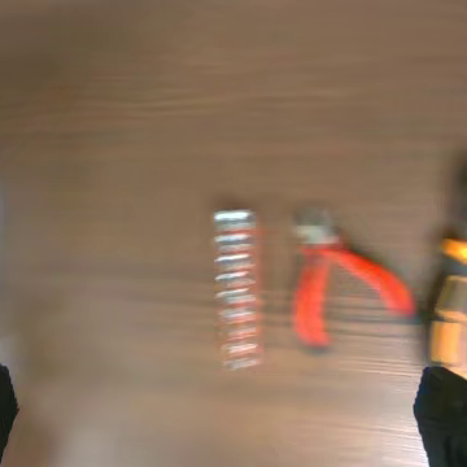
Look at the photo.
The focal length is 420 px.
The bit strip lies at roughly 33.0 cm from the camera.
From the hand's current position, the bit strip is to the right.
